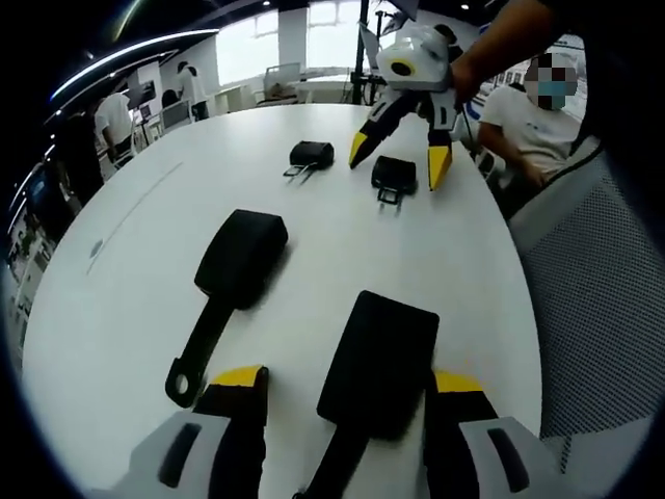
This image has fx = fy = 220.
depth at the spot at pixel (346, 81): 133.1 cm
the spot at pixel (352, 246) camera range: 18.8 cm
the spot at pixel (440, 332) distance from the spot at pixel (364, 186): 18.1 cm
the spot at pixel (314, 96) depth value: 165.5 cm
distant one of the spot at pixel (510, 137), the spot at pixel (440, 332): the spot at pixel (510, 137)
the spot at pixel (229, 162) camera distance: 30.1 cm
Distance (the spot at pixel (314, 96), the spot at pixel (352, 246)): 223.0 cm
